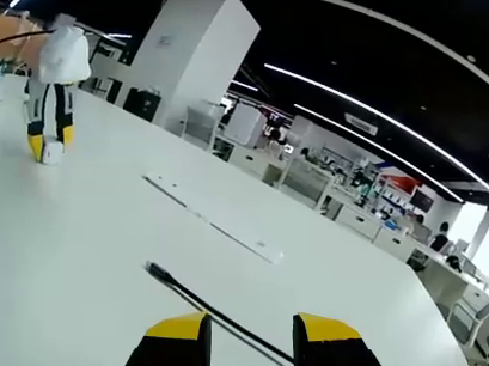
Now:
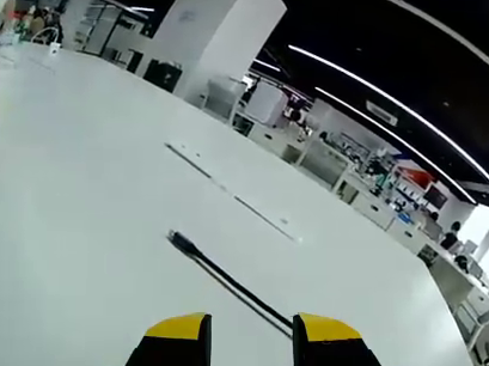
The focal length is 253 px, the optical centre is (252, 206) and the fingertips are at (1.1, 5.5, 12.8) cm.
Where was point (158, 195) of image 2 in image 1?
[135, 228]
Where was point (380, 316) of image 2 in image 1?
[371, 325]
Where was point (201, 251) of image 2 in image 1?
[177, 280]
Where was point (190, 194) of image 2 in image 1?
[167, 225]
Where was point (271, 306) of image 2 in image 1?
[251, 331]
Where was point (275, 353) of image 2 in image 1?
out of view
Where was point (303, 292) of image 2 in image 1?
[282, 313]
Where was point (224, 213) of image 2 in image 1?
[200, 241]
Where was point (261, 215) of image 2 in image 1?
[237, 241]
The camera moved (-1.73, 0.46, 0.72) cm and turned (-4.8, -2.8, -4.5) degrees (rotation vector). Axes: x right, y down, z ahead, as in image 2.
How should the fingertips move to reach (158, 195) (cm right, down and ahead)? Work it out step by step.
Same point in image 1: (135, 228)
Lens distortion: small
Without the rotation = (135, 228) rotated by (4.8, 2.8, 4.5) degrees = (149, 198)
Disparity in x = 149 - 158 = -9 px, too small to triangulate
Depth by eye: about 28.1 cm
Right of the camera: about -11.0 cm
Down from the camera: about -1.3 cm
Offset = (right, down, depth) - fingertips = (-11.0, -1.3, 28.1) - (1.1, 5.5, 12.8) = (-12.1, -6.8, 15.3) cm
Between the fingers? no
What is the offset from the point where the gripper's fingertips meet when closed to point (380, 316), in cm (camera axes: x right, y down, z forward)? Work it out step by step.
Same point in image 1: (371, 325)
Lens distortion: too large to triangulate
Depth by eye: about 29.7 cm
Right of the camera: about 18.0 cm
Down from the camera: about 15.4 cm
Offset = (right, down, depth) - fingertips = (18.0, 15.4, 29.7) - (1.1, 5.5, 12.8) = (16.9, 9.9, 16.9) cm
Between the fingers? no
